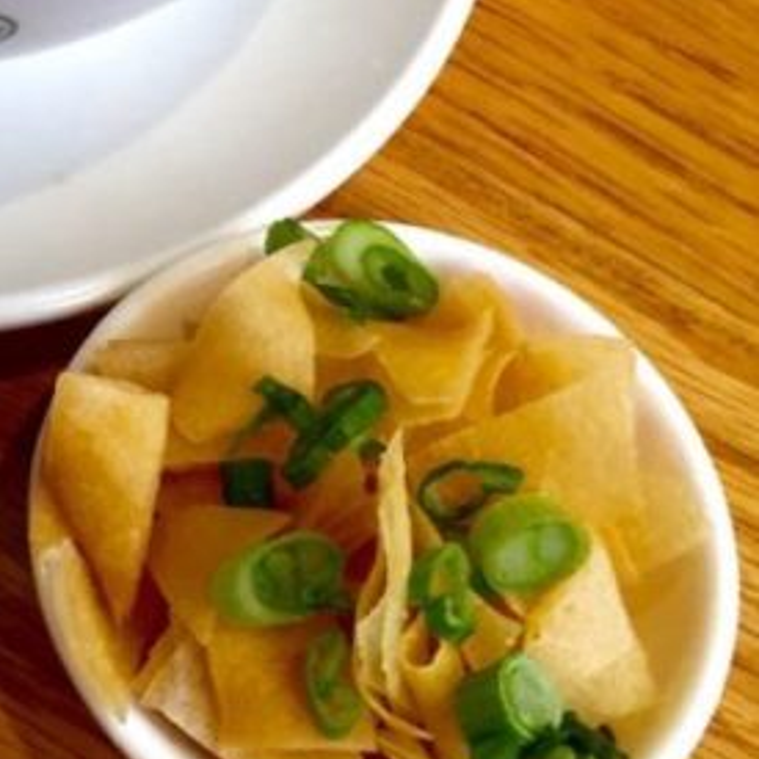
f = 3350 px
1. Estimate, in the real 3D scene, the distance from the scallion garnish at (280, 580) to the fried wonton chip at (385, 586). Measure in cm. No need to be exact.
1
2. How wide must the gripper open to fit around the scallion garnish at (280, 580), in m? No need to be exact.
0.01
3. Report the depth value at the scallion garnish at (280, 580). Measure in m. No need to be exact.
0.37
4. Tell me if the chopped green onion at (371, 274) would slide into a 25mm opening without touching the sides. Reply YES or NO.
YES
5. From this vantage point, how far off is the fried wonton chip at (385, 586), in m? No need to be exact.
0.37
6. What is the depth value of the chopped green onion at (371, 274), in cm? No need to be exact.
40
